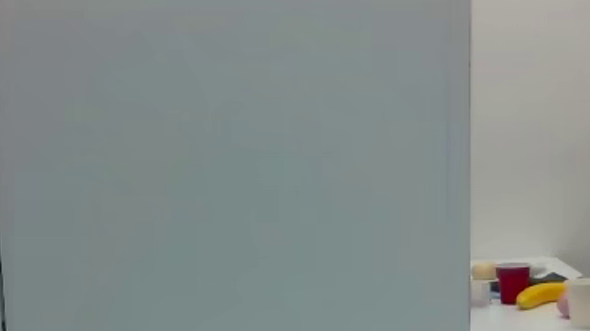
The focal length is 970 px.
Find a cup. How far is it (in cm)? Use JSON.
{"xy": [587, 292], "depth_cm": 166.5}
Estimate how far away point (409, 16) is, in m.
0.742
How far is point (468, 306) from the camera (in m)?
0.770
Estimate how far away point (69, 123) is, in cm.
82.2
